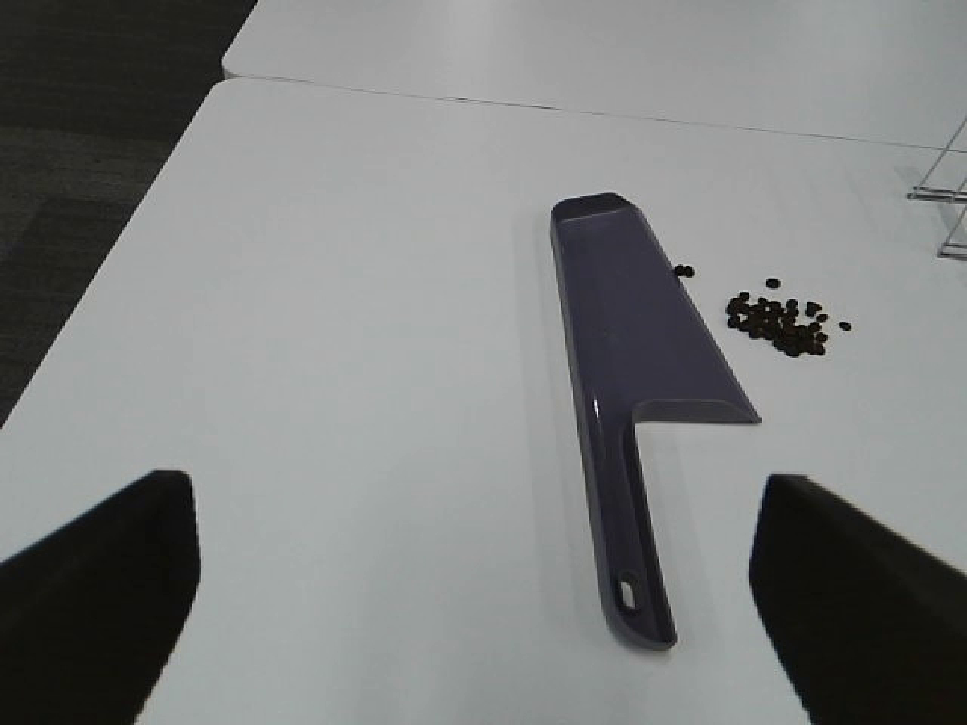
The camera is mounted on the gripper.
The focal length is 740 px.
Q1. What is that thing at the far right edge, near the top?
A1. Part of a metal wire rack

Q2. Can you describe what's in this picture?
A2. A dark grey dustpan-like scoop with a long handle lies on a white tabletop beside a scattering of small dark brown beans, with two dark gripper fingers in the lower corners and part of a metal wire rack at the right edge.

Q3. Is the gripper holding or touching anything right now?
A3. No, nothing

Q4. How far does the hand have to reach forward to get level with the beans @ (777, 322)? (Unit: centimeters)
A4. 35.4 centimeters

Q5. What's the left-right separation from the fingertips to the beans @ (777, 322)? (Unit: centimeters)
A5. right: 19.8 centimeters

